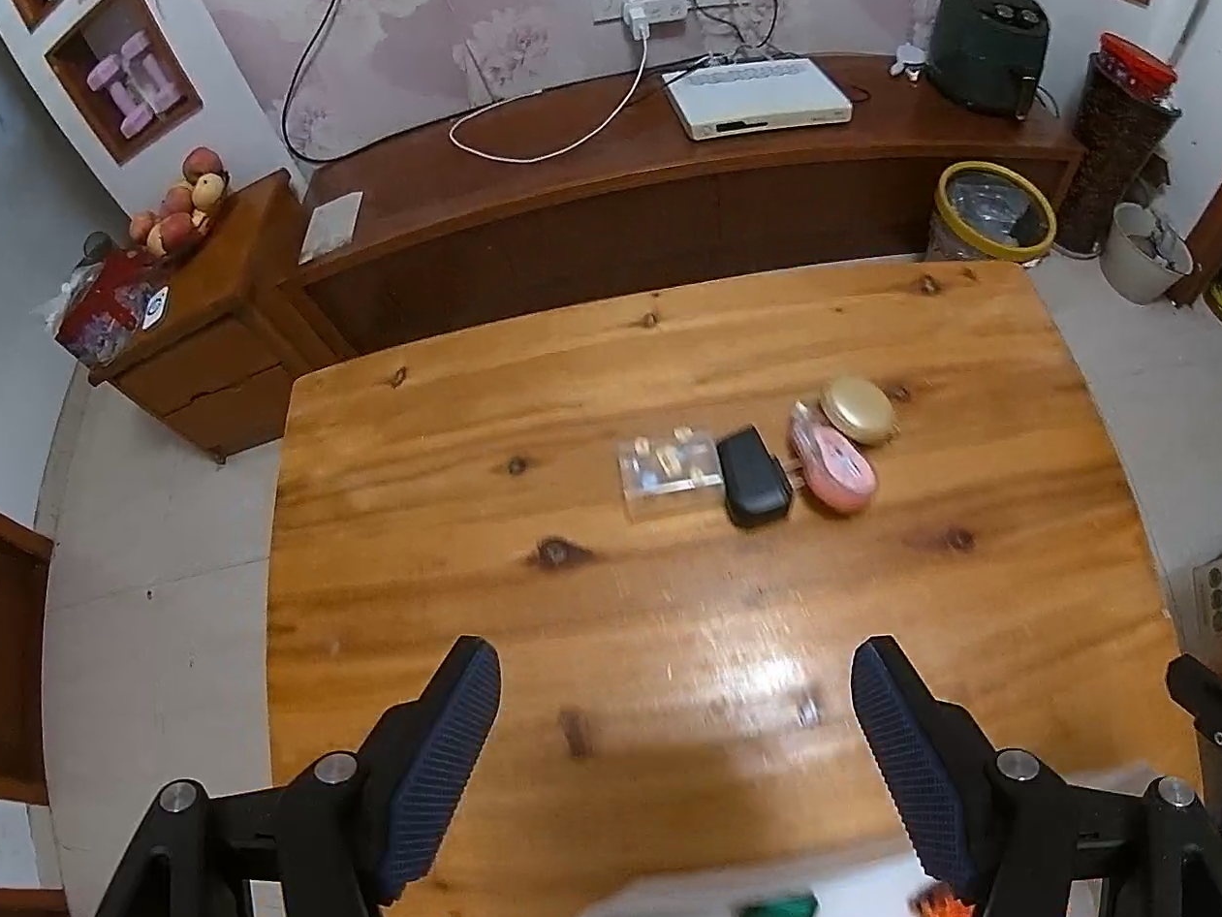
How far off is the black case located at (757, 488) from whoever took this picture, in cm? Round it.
Roughly 35 centimeters.
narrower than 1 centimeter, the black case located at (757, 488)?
no
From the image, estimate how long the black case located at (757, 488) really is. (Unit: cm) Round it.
Best guess, 6 centimeters.
